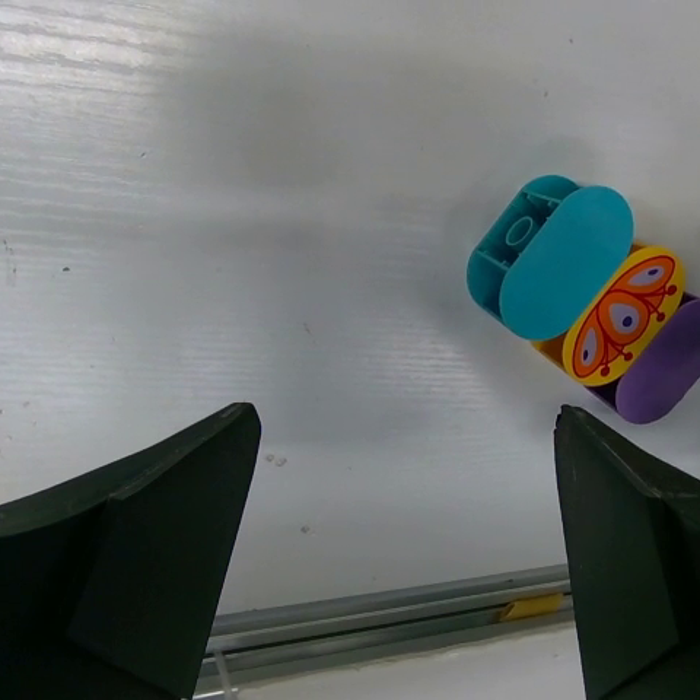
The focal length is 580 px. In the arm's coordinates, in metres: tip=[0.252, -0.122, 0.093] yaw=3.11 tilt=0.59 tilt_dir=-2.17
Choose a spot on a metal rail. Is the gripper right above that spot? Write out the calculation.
Metal rail: at (388, 613)
Spot straight below the gripper: (328, 320)
Offset right in the picture ~ 0.024 m
Offset up in the picture ~ -0.165 m
Picture right, in the arm's axes = (cos(yaw), sin(yaw)) = (cos(3.11), sin(3.11)) = (-1.000, 0.032)
Picture up, in the arm's axes = (-sin(yaw), cos(yaw)) = (-0.032, -1.000)
Move = offset right * picture right + offset up * picture up = 0.024 * (-1.000, 0.032) + (-0.165) * (-0.032, -1.000) = (-0.019, 0.166) m
Target = tip + move = (0.252, -0.122) + (-0.019, 0.166) = (0.233, 0.044) m
Distance to move = sqrt((-0.019)**2 + 0.166**2) = 0.167 m
Lined up (within 0.02 m)? 0.167 >= 0.02, so no
